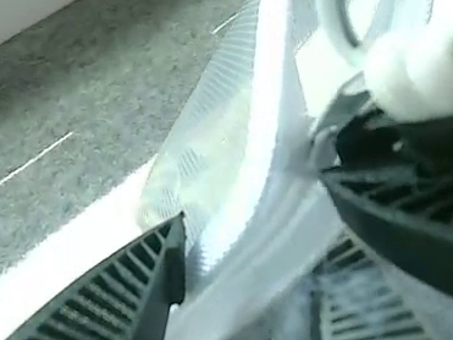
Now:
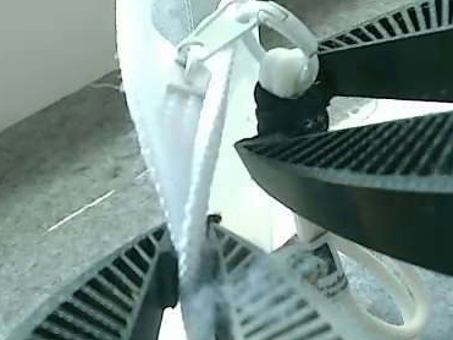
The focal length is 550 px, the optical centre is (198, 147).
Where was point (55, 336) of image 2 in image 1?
on the gripper
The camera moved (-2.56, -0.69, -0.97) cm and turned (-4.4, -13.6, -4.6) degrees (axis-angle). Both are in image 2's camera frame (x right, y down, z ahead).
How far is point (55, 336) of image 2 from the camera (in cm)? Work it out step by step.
In image 1: it moves with the camera, so can't triangulate
Depth by eye ~ 10.1 cm
